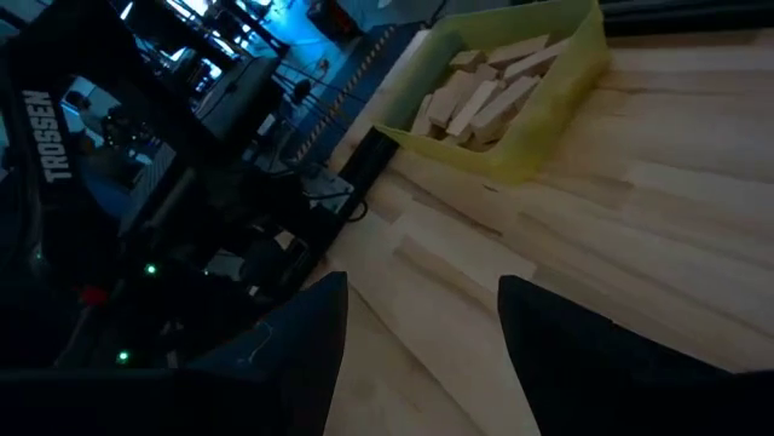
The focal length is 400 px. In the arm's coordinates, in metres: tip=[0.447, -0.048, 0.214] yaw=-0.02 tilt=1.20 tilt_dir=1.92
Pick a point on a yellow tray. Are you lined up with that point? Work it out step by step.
Yellow tray: at (569, 18)
Going straight down, the gripper lands at: (664, 425)
Gap right in the image: about 0.071 m (measured parallel to the ground, though from here the point appears left of the landing spot)
Gap up in the image: about 0.354 m
Image right, in the arm's axes = (cos(yaw), sin(yaw)) = (cos(-0.02), sin(-0.02)) = (1.000, -0.020)
Image up, in the arm's axes = (-sin(yaw), cos(yaw)) = (0.020, 1.000)
Move = gap right * image right + gap up * image up = 0.071 * (1.000, -0.020) + 0.354 * (0.020, 1.000) = (0.078, 0.353) m
New position = tip + move = (0.447, -0.048) + (0.078, 0.353) = (0.525, 0.305) m
Length of the move = sqrt(0.078^2 + 0.353^2) = 0.362 m
Lined up (within 0.02 m)? 0.362 >= 0.02, so no
